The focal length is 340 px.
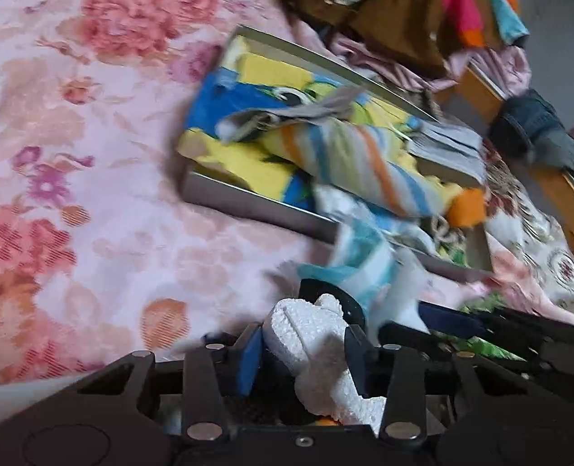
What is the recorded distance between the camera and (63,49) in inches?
8.52

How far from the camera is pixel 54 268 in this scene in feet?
0.45

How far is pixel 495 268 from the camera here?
377 mm

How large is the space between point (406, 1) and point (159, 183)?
0.54m

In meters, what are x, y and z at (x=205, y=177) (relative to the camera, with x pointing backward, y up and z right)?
(-0.217, 0.037, -0.054)

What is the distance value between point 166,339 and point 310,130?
200mm

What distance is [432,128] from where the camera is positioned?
328mm

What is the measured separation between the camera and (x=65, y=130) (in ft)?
0.63

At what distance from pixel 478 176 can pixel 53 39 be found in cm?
43.6

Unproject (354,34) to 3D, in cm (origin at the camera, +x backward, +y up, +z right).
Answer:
(-51.0, 35.0, 11.3)

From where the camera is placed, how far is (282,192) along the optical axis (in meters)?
0.29

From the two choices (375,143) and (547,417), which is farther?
(375,143)

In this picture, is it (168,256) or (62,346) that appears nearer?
(62,346)

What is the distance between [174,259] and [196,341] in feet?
0.17

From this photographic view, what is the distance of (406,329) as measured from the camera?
0.18m

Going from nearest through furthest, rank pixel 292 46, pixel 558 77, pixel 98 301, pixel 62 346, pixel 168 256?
pixel 62 346, pixel 98 301, pixel 168 256, pixel 292 46, pixel 558 77

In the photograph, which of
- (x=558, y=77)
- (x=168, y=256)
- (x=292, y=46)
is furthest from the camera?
(x=558, y=77)

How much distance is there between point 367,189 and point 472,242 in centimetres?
20.0

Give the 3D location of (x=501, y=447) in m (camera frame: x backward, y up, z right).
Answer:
(-0.043, -0.039, 0.039)

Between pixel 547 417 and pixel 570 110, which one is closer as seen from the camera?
pixel 547 417

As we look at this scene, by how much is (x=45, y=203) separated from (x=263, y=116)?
7.06 inches

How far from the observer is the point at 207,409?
0.07m

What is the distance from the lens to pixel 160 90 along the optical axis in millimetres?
284
